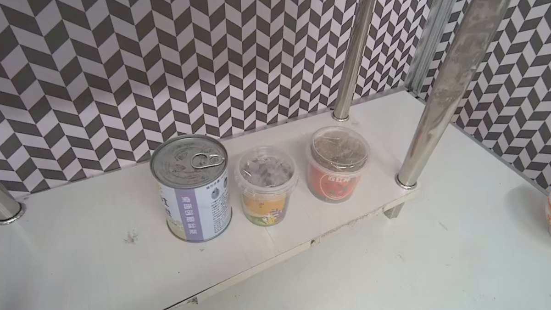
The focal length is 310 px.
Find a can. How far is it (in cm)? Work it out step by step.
Pixel: (190, 160)
Edges: (160, 190), (227, 185)
Size in the image = √((227 - 160)² + (190 - 185)²) = 67 px
Real size ≈ 6.4 cm
Depth = focal length · real size / size in the image = 310 · 6.4 / 67 = 29.6 cm
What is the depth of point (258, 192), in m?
0.317
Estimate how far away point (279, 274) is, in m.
0.394
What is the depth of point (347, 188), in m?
0.377
